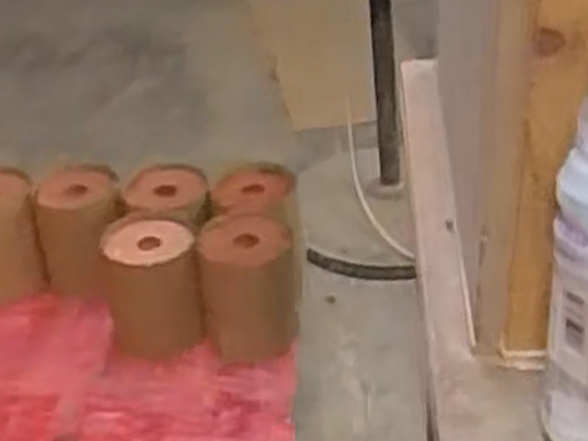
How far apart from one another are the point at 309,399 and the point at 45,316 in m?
0.59

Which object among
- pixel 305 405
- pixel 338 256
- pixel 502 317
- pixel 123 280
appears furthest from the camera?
pixel 338 256

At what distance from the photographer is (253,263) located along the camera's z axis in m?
0.87

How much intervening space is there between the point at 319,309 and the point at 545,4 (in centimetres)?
128.4

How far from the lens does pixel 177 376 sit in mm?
916

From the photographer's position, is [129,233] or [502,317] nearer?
[502,317]

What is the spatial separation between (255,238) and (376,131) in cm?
141.1

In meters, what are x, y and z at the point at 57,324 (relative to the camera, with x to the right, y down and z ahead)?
(-0.228, 0.101, 0.992)

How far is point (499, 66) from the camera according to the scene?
0.48m

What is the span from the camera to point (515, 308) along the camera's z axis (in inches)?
20.57

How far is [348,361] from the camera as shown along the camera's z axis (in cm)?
158.9

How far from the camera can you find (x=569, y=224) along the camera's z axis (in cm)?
42.4

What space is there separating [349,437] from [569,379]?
3.346 ft

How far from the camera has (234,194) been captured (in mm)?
987

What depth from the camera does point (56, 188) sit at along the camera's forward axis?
1020mm

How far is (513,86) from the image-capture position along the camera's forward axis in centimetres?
47.3

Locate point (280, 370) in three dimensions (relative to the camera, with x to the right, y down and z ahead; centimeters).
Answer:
(-1.2, 13.4, 90.0)

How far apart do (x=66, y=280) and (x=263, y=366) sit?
230mm

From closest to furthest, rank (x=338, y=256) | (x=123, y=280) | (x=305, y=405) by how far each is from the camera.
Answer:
1. (x=123, y=280)
2. (x=305, y=405)
3. (x=338, y=256)

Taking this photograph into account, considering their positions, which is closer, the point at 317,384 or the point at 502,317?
the point at 502,317

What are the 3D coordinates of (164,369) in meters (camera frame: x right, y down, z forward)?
(-0.117, 0.136, 0.928)

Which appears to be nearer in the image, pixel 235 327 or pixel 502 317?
pixel 502 317

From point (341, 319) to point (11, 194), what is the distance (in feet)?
2.77
